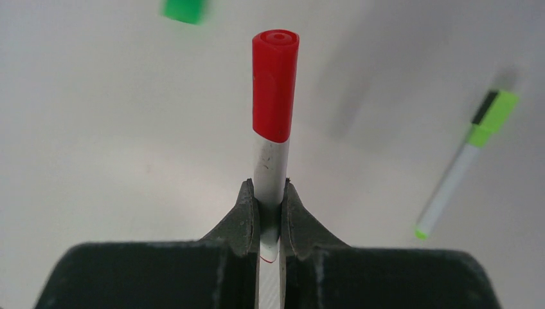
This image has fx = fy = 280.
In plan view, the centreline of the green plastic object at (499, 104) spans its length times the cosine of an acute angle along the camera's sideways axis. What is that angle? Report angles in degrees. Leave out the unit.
68
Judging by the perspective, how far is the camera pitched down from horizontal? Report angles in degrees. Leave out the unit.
73
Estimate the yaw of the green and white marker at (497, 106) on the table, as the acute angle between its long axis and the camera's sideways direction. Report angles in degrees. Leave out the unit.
70
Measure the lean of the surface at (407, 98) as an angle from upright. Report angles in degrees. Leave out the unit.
90
